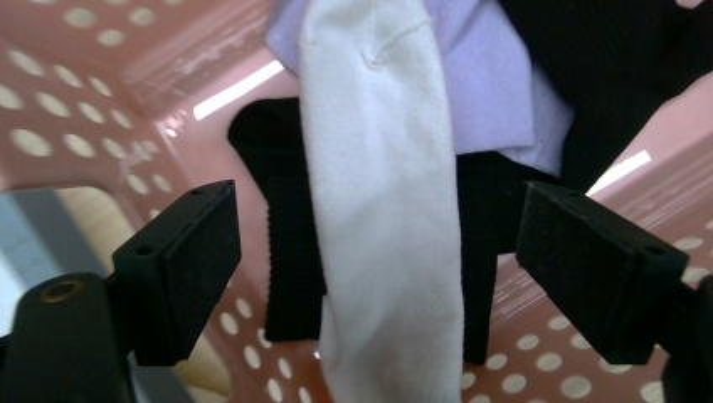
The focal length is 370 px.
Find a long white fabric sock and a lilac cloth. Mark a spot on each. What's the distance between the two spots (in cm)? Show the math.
Long white fabric sock: pixel (375, 98), depth ≈ 13.3 cm
Lilac cloth: pixel (512, 115), depth ≈ 14.9 cm
Gap in the image plane ≈ 5.7 cm
Depth gap = 14.9 − 13.3 = 1.6 cm
Total distance = √(gap in the image plane² + depth gap²) = √(5.7² + 1.6²) = 5.9 cm
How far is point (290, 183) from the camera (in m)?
0.149
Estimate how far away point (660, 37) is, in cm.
15.3
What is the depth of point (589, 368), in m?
0.123
